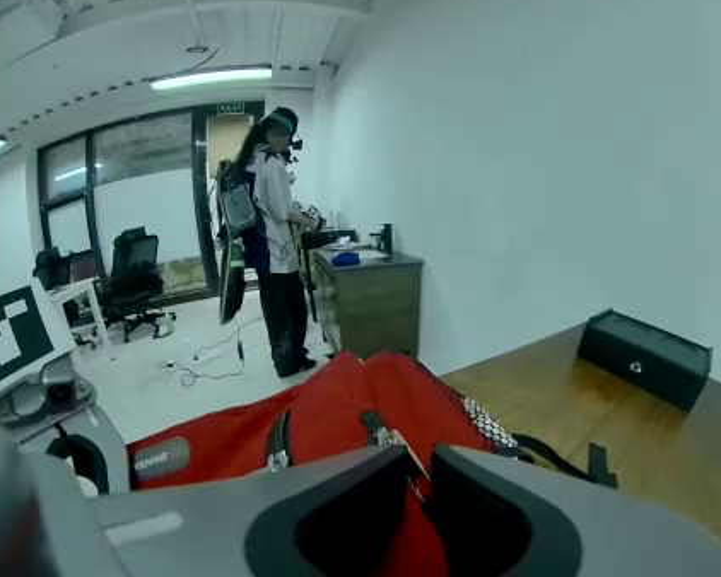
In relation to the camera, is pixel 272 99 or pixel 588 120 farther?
pixel 272 99

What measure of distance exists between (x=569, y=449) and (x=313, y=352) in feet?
6.096

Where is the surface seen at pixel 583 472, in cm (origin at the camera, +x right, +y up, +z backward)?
(22.7, -19.3, -16.4)

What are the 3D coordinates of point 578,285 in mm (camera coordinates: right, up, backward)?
(587, 24, -549)

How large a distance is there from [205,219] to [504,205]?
372.2 cm

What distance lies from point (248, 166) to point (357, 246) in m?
0.867

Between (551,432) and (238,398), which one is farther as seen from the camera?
(238,398)

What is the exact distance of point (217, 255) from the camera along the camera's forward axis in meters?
3.502

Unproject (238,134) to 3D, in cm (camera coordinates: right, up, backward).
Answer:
(-170.7, 207.9, -328.0)

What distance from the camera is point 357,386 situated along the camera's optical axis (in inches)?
6.32

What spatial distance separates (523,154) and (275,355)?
158.8 cm

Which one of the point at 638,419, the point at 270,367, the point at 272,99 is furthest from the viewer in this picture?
the point at 272,99

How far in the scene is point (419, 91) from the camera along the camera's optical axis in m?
1.176

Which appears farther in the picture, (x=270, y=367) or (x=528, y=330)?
(x=270, y=367)

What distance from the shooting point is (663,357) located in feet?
0.729

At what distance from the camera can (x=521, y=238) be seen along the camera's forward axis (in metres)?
0.730

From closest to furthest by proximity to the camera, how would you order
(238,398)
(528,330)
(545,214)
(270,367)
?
(545,214) → (528,330) → (238,398) → (270,367)

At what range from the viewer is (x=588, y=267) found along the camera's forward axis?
51.6cm

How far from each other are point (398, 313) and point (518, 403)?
110.0 centimetres

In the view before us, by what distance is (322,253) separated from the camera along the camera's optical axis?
5.225ft

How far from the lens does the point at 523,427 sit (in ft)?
0.814

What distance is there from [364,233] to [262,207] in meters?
0.955

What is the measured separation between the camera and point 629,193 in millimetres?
386
